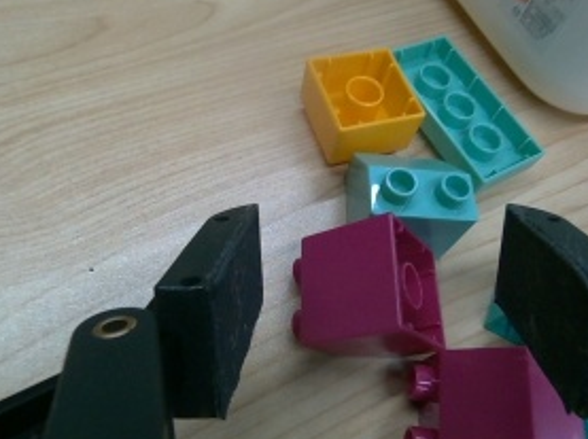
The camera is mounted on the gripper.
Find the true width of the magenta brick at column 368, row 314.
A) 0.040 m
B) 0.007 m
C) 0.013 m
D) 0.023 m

A) 0.040 m

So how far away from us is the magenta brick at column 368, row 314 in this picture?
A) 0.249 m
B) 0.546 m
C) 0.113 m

C) 0.113 m

